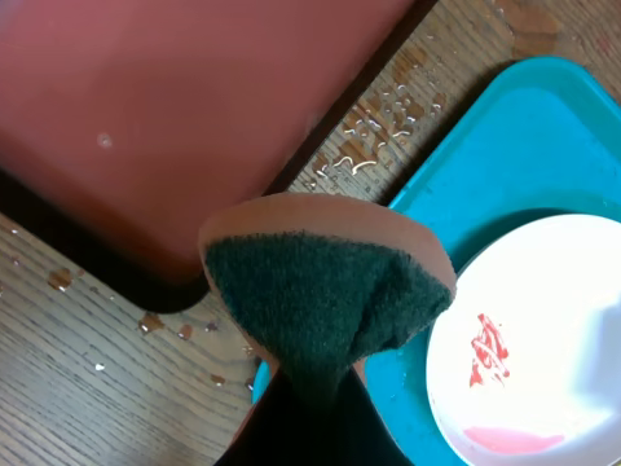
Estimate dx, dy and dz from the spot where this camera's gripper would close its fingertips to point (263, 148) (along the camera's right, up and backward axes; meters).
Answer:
(-0.027, 0.083, -0.148)

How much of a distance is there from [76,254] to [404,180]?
192 millimetres

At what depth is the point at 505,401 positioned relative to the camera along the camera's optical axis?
0.291 meters

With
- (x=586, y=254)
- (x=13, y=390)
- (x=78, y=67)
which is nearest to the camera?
(x=78, y=67)

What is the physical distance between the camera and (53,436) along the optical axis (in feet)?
0.839

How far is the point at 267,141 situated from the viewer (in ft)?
0.798

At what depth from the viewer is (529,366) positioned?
290 millimetres

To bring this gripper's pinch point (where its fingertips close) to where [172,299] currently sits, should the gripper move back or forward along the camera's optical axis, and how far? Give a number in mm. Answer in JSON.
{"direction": "forward", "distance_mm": 149}

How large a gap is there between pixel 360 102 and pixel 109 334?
0.678 feet

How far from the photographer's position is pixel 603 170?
0.918ft

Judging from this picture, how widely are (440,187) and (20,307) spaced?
0.263m

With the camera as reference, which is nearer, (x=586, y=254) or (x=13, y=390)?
(x=13, y=390)

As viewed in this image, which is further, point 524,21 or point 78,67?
point 524,21

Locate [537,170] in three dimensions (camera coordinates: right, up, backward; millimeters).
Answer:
(149, 41, -273)

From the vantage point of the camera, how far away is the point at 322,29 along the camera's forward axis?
23.9cm

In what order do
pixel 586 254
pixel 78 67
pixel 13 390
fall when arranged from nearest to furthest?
pixel 78 67
pixel 13 390
pixel 586 254

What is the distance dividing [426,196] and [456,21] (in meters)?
0.109

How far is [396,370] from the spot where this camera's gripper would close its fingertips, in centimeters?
20.1

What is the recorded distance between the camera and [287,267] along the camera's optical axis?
2.87 inches

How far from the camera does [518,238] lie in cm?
27.5

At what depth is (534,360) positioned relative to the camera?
0.290 metres

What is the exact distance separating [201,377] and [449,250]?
0.178 m

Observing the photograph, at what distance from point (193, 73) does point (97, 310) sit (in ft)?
0.488

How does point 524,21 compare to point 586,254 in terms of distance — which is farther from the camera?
point 586,254

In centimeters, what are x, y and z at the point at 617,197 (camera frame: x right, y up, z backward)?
(21.1, 2.4, -28.4)

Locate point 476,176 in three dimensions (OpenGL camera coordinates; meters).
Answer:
(0.107, 0.036, -0.268)

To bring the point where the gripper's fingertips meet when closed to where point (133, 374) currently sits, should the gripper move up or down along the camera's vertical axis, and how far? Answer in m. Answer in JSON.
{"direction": "down", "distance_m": 0.053}
